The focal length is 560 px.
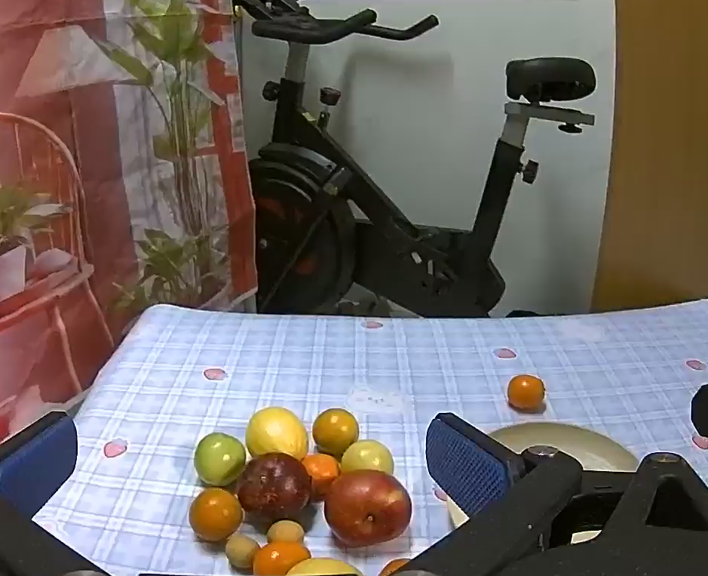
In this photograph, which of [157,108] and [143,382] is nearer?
[143,382]

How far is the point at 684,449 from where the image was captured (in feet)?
1.492

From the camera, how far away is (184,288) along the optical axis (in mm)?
1151

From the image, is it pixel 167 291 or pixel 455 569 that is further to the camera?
pixel 167 291

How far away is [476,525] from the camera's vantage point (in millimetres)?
76

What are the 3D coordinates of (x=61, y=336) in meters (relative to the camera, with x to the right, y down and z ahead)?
(-0.506, 0.086, 0.888)

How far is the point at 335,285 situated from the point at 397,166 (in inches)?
13.95

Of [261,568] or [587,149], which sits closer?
[261,568]

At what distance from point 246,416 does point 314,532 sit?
0.155 meters

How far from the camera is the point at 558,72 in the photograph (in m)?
0.913

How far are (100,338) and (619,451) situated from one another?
88.6 cm

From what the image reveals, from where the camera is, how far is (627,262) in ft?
2.567

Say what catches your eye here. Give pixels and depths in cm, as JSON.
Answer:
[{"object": "desk", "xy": [599, 349], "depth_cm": 61.9}]

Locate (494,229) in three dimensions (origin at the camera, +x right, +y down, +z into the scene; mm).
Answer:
(302, -121, 1173)

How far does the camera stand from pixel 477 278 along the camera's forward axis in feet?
4.005

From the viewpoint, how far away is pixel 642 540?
67 millimetres

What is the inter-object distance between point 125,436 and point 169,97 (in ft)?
2.429

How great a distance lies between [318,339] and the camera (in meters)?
0.645
